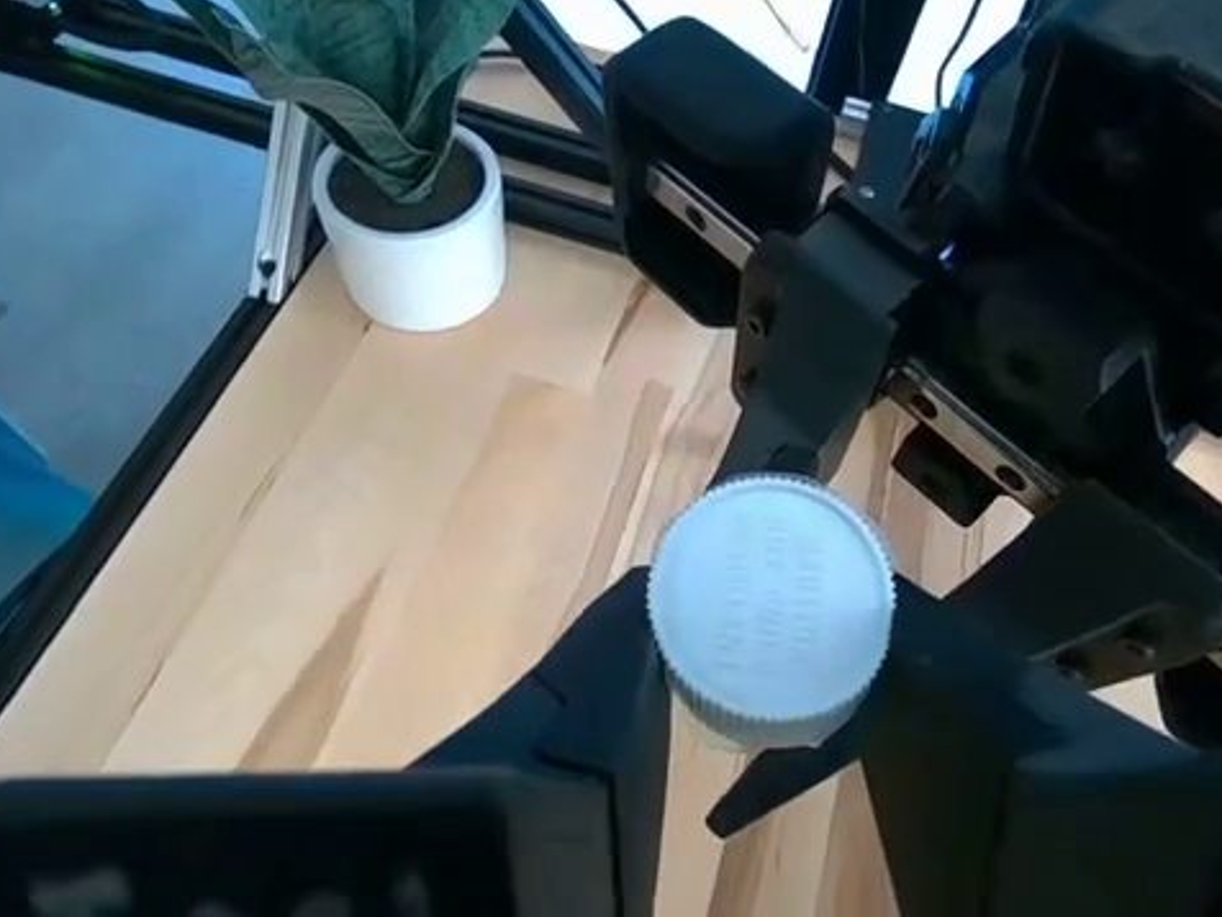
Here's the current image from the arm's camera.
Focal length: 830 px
Determine whether the white cap is wider than 1.4 inches. Reply YES or NO.

NO

